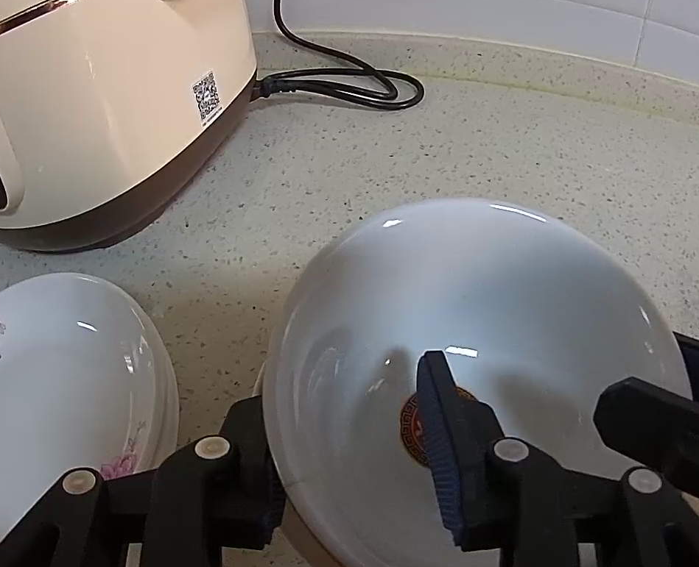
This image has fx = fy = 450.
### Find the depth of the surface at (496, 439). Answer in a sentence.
The depth is 8.2 centimeters.

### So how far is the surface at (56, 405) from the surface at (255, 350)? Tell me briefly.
Best guess: 10.2 centimeters.

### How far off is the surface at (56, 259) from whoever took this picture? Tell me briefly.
Maybe 25.2 centimeters.

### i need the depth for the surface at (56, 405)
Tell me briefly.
17.5 centimeters.

